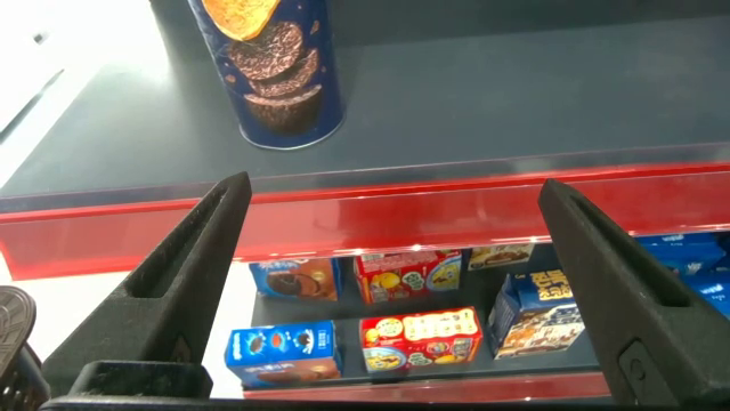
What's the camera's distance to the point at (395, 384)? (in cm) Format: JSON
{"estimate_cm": 49.8}
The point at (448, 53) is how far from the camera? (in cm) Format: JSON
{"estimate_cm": 27.1}
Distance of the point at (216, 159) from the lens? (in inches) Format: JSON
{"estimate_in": 8.5}
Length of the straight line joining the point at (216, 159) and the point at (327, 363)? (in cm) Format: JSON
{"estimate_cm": 32.9}
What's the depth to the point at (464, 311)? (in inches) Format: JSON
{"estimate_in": 18.6}
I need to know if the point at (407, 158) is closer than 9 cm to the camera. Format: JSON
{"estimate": false}
